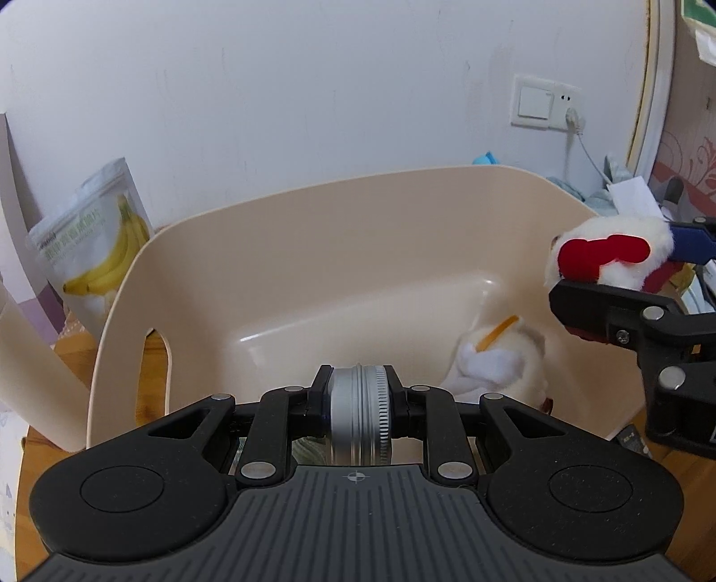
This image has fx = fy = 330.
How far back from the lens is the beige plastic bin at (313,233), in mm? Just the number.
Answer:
235
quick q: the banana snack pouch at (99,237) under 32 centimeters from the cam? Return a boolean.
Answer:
true
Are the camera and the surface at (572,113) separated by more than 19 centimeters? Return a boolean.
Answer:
true
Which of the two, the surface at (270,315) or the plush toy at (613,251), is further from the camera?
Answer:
surface at (270,315)
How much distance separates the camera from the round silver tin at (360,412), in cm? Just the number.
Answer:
10.0
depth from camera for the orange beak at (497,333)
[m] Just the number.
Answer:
0.213
